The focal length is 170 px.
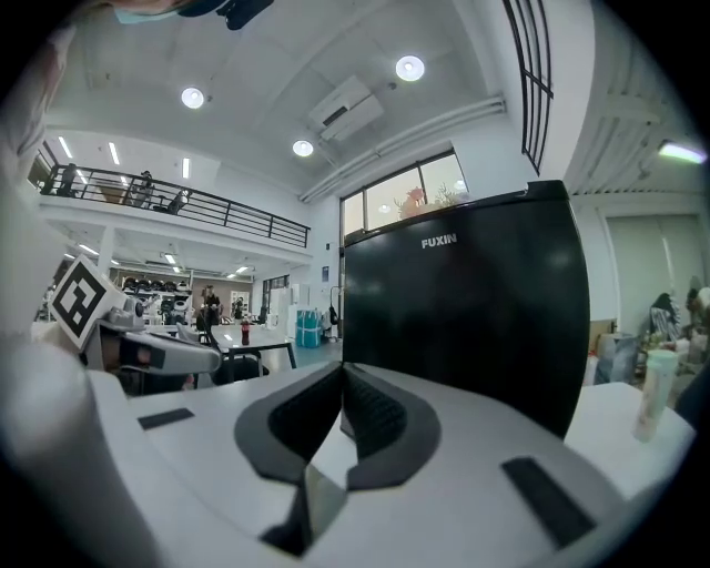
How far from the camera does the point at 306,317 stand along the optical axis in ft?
12.575

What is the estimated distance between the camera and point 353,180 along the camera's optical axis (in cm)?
433.5

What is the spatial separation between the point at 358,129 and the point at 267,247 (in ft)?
12.516

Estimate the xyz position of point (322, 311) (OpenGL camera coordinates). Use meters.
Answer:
(-0.679, -0.838, -4.590)

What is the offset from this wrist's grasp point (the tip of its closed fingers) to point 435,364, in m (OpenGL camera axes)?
(0.130, -0.062, -0.095)

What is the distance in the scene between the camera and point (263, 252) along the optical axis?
4.118m

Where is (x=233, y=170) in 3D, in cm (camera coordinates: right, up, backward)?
(-306.2, 300.9, -353.3)

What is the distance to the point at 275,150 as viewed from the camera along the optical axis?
381.9cm

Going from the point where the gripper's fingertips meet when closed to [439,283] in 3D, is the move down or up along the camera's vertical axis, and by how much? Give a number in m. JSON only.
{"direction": "up", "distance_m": 0.050}

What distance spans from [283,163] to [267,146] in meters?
0.804

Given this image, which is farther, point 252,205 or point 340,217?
point 340,217

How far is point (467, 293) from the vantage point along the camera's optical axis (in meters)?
0.186

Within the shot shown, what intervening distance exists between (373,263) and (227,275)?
6.819 metres

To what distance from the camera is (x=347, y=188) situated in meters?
4.623

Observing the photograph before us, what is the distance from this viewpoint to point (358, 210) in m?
4.670

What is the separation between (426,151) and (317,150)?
2781 millimetres

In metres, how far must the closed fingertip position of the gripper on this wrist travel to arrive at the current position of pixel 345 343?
0.232

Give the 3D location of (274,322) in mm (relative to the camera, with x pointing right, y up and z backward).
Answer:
(-2383, -1364, -5217)

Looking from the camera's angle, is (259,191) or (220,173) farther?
(259,191)

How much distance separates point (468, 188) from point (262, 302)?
23.032 feet

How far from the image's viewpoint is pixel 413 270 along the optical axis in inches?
9.53

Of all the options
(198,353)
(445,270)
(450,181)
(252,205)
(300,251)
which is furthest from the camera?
(300,251)

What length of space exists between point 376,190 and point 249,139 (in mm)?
3810

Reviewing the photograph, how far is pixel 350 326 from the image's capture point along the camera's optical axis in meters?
0.322

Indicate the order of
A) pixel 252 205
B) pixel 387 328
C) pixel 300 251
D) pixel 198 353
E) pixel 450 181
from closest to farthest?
pixel 198 353
pixel 387 328
pixel 450 181
pixel 252 205
pixel 300 251

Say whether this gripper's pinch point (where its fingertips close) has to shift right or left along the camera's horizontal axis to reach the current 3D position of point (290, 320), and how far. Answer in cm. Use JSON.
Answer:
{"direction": "left", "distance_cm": 157.6}

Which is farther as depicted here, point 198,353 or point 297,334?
point 297,334
